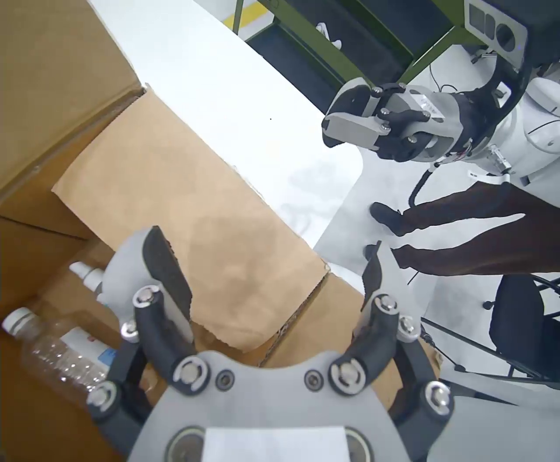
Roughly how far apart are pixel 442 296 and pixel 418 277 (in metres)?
0.229

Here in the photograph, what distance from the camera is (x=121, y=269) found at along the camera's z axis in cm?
8.5

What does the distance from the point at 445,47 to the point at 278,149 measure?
599mm

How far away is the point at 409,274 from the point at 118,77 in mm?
1507

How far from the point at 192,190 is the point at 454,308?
1.768m

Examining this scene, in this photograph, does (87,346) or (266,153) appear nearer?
(87,346)

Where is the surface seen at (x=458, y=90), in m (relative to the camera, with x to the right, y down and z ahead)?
(1.721, -1.315, 1.770)

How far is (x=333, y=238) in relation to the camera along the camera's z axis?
115.6cm

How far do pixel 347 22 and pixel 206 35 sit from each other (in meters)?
0.774

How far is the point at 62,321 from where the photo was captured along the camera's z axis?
0.823 feet

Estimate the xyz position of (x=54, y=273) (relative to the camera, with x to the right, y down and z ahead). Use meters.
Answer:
(-0.287, 0.053, 0.257)

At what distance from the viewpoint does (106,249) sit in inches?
11.16

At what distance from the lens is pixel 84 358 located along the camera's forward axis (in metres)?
0.217

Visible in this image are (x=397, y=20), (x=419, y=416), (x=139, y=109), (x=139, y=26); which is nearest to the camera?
(x=419, y=416)

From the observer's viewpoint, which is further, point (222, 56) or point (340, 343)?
point (222, 56)

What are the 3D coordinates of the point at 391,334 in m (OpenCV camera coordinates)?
(0.042, 0.036, 0.072)

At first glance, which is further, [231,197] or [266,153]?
[266,153]

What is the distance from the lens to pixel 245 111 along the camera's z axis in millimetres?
383

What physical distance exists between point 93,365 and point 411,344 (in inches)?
12.19

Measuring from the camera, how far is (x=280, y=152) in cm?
38.6

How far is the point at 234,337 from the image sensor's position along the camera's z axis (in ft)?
0.633

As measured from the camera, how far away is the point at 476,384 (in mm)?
350

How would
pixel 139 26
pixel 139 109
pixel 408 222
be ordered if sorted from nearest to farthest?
pixel 139 109 → pixel 139 26 → pixel 408 222
